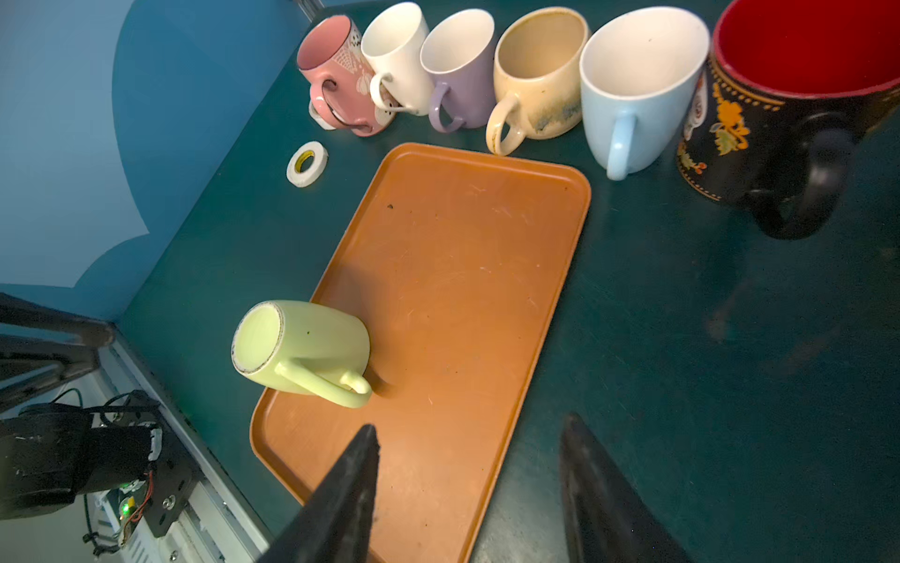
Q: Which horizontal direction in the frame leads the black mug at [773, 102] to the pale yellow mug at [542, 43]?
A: Left.
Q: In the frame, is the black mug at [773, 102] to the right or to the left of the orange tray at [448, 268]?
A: Right.
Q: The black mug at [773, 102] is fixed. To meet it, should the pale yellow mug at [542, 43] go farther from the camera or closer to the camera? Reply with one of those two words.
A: Closer.
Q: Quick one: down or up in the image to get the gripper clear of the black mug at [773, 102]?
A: Down.
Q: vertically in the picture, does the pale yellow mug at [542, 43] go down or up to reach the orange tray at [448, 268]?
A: Down.
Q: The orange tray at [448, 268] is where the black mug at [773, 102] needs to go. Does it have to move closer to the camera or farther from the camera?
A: Farther.
